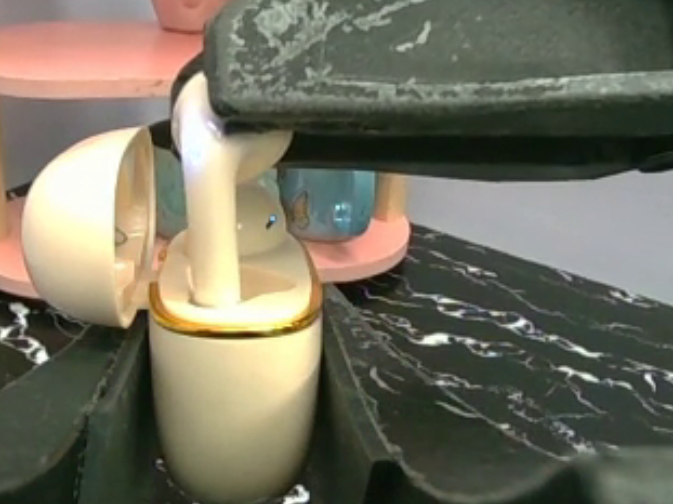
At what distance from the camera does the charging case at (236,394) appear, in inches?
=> 4
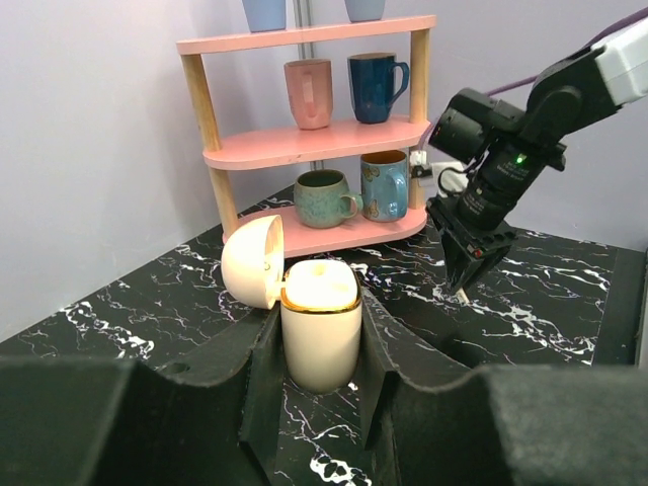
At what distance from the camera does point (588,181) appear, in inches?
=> 27
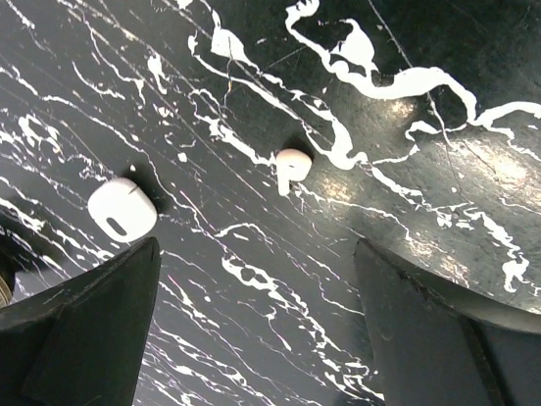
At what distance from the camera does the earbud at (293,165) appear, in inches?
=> 8
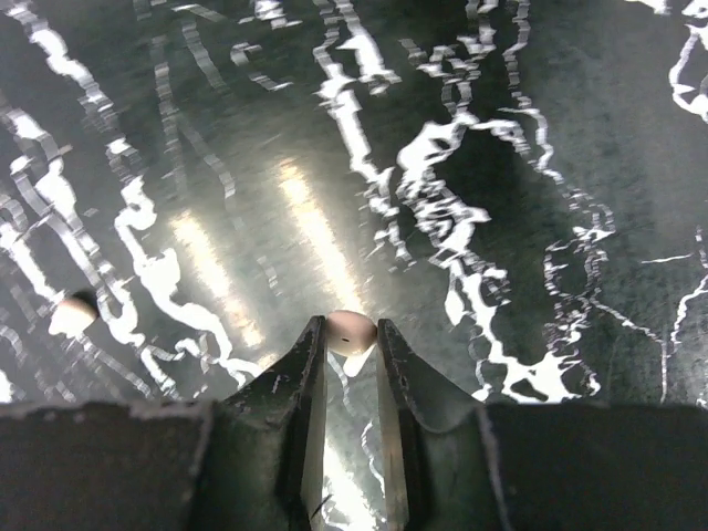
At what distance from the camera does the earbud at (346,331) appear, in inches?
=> 6
